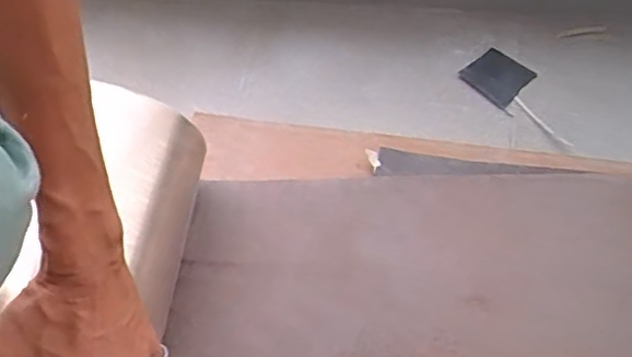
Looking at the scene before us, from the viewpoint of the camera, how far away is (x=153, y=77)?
750 mm

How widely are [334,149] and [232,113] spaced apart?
0.130 metres

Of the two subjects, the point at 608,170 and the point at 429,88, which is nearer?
the point at 608,170

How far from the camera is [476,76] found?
2.373ft

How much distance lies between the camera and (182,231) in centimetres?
55.3

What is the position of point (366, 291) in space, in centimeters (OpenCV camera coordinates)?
(4.5, 9.9, 56.0)

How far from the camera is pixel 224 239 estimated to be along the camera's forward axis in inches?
24.05

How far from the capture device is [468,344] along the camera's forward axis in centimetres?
52.3

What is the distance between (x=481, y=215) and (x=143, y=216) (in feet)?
0.972

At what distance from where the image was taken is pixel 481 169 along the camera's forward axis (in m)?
0.625

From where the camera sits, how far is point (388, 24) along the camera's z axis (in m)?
0.781

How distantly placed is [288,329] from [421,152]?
227 millimetres

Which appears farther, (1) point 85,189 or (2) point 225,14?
(2) point 225,14

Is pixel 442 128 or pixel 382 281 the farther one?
pixel 442 128

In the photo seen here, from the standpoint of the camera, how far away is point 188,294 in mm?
584

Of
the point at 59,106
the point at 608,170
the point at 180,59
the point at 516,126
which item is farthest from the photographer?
the point at 180,59

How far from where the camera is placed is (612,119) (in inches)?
26.35

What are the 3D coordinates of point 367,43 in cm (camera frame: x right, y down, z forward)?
(6.3, -16.3, 76.9)

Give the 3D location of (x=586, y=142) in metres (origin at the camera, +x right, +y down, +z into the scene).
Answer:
(0.282, -0.037, 0.665)

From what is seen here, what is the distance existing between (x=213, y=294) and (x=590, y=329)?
32.2 centimetres

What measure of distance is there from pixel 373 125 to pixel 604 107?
0.245m

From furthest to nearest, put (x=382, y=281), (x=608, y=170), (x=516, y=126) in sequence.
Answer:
1. (x=516, y=126)
2. (x=608, y=170)
3. (x=382, y=281)

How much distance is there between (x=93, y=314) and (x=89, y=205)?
7.2cm
